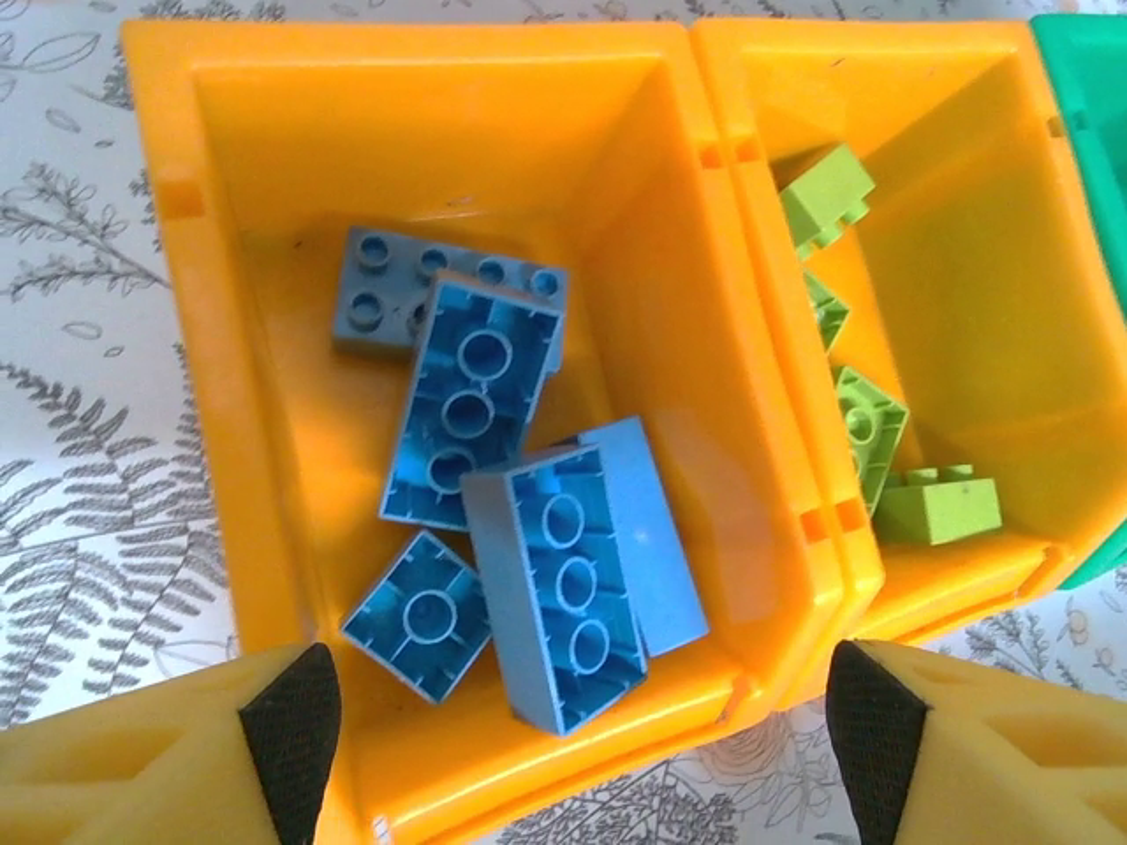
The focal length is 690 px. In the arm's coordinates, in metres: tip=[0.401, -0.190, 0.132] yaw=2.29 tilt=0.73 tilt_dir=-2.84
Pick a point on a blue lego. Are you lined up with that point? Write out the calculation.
Blue lego: pixel (419, 624)
Going straight down, the gripper lands at: (461, 624)
Offset right in the picture ≈ -0.011 m
Offset up in the picture ≈ 0.001 m
Picture right, in the arm's axes = (cos(yaw), sin(yaw)) = (cos(2.29), sin(2.29)) = (-0.659, 0.752)
Picture up, in the arm's axes = (-sin(yaw), cos(yaw)) = (-0.752, -0.659)
Move = offset right × picture right + offset up × picture up = -0.011 × (-0.659, 0.752) + 0.001 × (-0.752, -0.659) = (0.006, -0.009) m
Target = tip + move = (0.401, -0.190) + (0.006, -0.009) = (0.407, -0.199) m
Distance to move = √(0.006² + (-0.009)²) = 0.011 m
Lined up (within 0.02 m)? 0.011 < 0.02, so yes
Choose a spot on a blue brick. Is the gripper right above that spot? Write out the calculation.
Blue brick: pixel (486, 338)
Going straight down, the gripper lands at: (461, 624)
Offset right in the picture ≈ 0.001 m
Offset up in the picture ≈ 0.071 m
Picture right, in the arm's axes = (cos(yaw), sin(yaw)) = (cos(2.29), sin(2.29)) = (-0.659, 0.752)
Picture up, in the arm's axes = (-sin(yaw), cos(yaw)) = (-0.752, -0.659)
Move = offset right × picture right + offset up × picture up = 0.001 × (-0.659, 0.752) + 0.071 × (-0.752, -0.659) = (-0.054, -0.046) m
Target = tip + move = (0.401, -0.190) + (-0.054, -0.046) = (0.347, -0.236) m
Distance to move = √((-0.054)² + (-0.046)²) = 0.071 m
Lined up (within 0.02 m)? 0.071 ≥ 0.02, so no
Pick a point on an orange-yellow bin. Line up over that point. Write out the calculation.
Orange-yellow bin: pixel (557, 145)
Going straight down, the gripper lands at: (461, 624)
Offset right in the picture ≈ 0.020 m
Offset up in the picture ≈ 0.127 m
Picture right, in the arm's axes = (cos(yaw), sin(yaw)) = (cos(2.29), sin(2.29)) = (-0.659, 0.752)
Picture up, in the arm's axes = (-sin(yaw), cos(yaw)) = (-0.752, -0.659)
Move = offset right × picture right + offset up × picture up = 0.020 × (-0.659, 0.752) + 0.127 × (-0.752, -0.659) = (-0.109, -0.069) m
Target = tip + move = (0.401, -0.190) + (-0.109, -0.069) = (0.292, -0.259) m
Distance to move = √((-0.109)² + (-0.069)²) = 0.129 m
Already lined up (within 0.02 m)? 0.129 ≥ 0.02, so no
